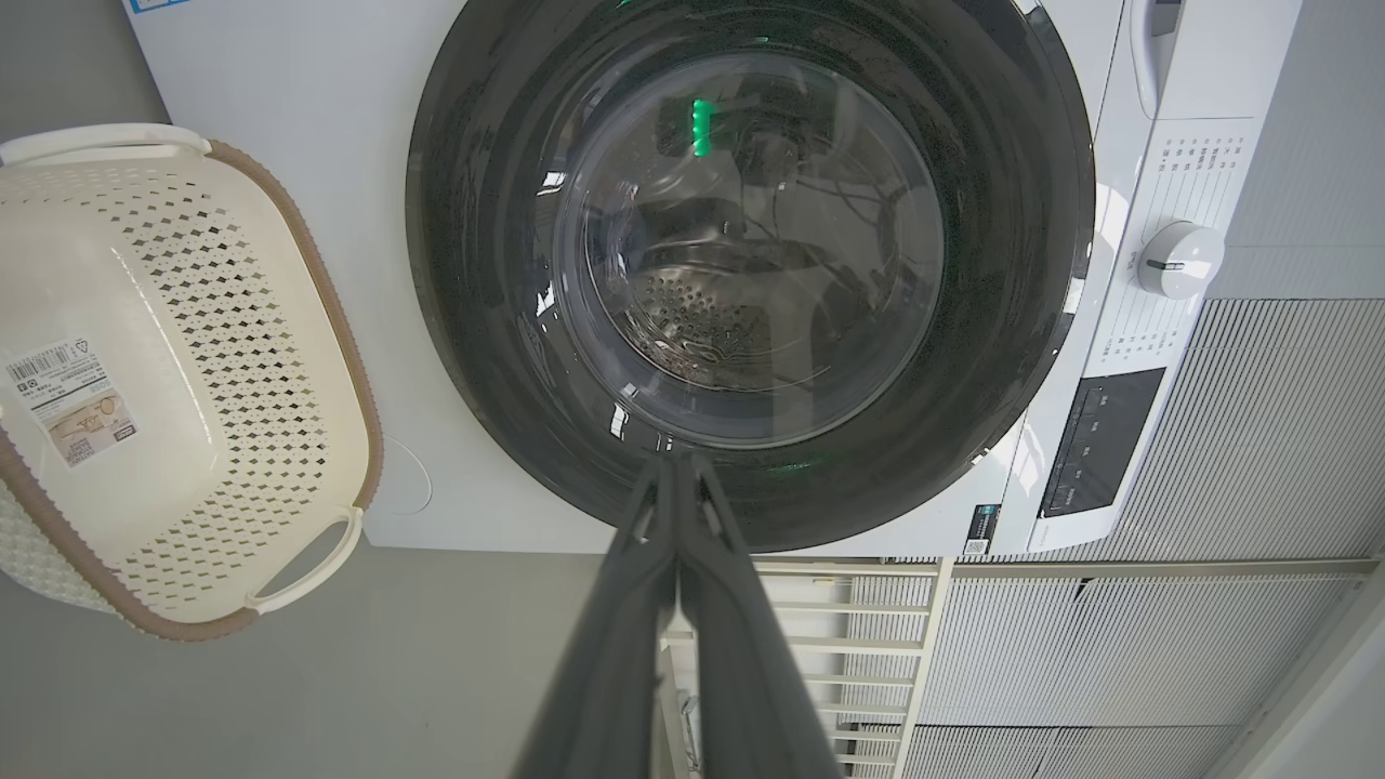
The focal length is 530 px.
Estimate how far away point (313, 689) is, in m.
0.498
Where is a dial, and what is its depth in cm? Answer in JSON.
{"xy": [1181, 258], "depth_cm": 32.6}
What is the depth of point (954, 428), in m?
0.378
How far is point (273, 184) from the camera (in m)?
0.342
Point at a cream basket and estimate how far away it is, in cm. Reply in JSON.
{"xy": [189, 425], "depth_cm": 40.4}
